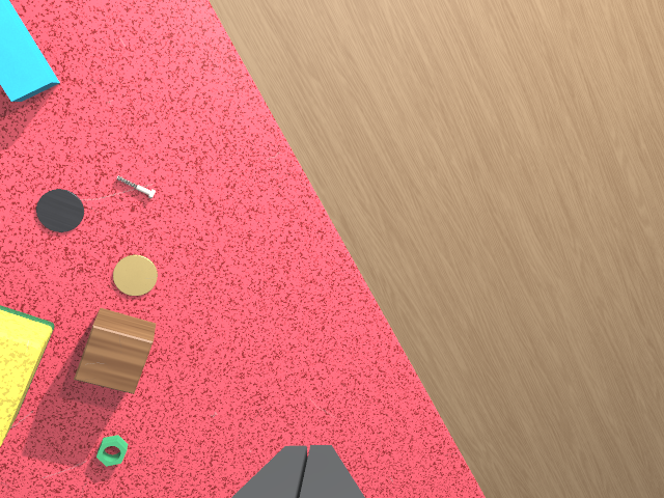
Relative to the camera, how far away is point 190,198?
404mm

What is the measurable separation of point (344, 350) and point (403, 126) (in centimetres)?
80.1

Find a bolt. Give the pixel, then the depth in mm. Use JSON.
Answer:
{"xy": [137, 187], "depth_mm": 393}

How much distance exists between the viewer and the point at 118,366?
1.258 feet

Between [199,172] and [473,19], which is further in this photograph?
[473,19]

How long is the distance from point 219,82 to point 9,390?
0.693 feet

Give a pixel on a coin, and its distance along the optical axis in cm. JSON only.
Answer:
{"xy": [135, 275], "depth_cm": 40.6}

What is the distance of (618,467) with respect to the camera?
1466 millimetres

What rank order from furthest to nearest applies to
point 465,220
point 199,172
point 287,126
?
point 465,220 → point 287,126 → point 199,172

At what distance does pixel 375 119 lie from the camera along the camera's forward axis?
1169 mm

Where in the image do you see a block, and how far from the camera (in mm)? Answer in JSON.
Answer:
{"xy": [116, 351], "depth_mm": 381}

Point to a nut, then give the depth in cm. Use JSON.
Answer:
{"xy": [112, 458], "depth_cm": 42.7}

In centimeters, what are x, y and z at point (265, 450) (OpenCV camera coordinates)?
(-4.6, 14.0, 45.3)

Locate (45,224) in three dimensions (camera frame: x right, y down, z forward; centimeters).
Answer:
(-16.8, -1.4, 38.9)

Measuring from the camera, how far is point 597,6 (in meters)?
1.209

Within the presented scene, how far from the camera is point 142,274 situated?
40.7cm

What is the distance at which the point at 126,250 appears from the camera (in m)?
0.403

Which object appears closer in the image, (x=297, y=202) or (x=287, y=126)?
(x=297, y=202)

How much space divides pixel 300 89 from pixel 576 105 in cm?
54.6

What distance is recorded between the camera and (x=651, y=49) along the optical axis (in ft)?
4.105

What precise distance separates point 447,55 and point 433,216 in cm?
29.8
